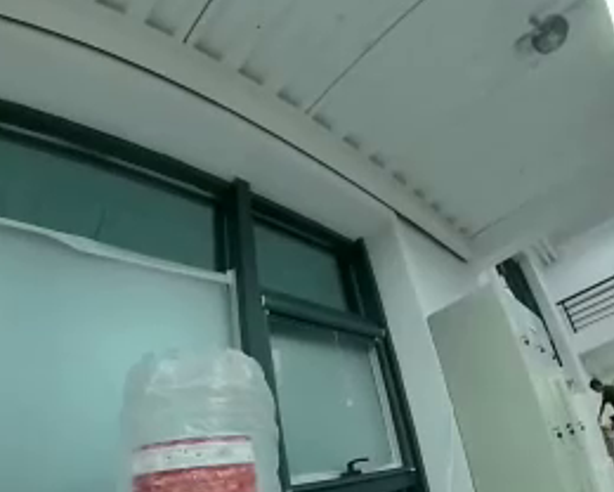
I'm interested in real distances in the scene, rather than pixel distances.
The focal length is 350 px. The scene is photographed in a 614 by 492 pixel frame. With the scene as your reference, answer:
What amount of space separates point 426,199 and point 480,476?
1962 mm

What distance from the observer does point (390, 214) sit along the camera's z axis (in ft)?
7.758

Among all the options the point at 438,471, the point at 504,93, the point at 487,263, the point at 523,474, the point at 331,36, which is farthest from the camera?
the point at 487,263

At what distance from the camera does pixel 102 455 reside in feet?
2.722

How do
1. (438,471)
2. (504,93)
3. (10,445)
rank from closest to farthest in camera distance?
(10,445), (438,471), (504,93)

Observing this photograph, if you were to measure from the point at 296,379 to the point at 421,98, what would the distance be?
1679mm

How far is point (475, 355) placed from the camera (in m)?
1.553

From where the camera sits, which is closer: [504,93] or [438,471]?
[438,471]

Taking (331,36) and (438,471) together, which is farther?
(331,36)

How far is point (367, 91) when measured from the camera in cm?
196.7

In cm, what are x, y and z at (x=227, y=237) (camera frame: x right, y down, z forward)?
(-37.6, -4.7, 173.2)

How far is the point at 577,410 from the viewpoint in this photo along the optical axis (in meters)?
1.622

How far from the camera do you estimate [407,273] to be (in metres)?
2.080

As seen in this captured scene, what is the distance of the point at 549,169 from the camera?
249.1 centimetres

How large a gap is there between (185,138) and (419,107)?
4.193 feet

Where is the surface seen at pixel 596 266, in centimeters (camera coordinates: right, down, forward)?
(622.7, 3.2, 656.2)

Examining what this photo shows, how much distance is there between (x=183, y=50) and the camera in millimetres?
1617

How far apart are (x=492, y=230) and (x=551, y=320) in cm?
466.8

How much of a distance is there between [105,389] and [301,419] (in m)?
0.783

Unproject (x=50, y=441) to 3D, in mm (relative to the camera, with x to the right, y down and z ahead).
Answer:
(-731, 485, 769)

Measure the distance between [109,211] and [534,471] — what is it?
6.987 ft

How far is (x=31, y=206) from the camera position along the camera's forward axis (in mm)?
1253

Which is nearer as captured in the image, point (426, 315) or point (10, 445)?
point (10, 445)
